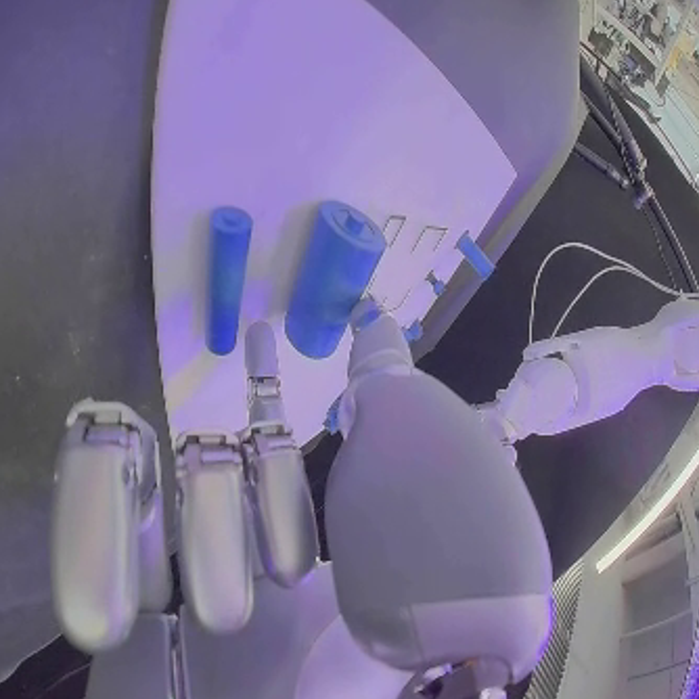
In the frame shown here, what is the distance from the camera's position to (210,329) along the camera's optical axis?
104 mm

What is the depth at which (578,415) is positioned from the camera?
0.320 metres

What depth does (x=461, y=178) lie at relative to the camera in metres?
0.207

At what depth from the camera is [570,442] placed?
2.533 ft

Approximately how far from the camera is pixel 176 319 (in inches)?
3.96

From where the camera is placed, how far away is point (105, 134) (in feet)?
0.161

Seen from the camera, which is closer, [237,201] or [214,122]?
[214,122]

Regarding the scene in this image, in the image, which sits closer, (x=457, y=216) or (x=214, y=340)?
(x=214, y=340)

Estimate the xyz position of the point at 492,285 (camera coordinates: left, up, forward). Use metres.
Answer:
(-0.405, 0.153, 0.752)

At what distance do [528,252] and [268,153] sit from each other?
781 millimetres

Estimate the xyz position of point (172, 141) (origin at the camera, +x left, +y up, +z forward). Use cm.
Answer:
(4.6, 4.8, 6.2)

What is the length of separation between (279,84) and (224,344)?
0.079 meters

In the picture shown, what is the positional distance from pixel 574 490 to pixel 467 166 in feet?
3.411

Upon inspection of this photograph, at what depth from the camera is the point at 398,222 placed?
15.8 cm

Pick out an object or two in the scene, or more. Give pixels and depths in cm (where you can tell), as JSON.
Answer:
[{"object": "thinner peg", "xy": [227, 275], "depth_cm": 8.9}, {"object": "thick cylinder", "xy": [335, 275]}]

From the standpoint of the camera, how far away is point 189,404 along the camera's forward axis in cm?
14.1

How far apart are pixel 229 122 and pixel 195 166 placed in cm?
1.4

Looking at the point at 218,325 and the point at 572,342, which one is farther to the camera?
the point at 572,342
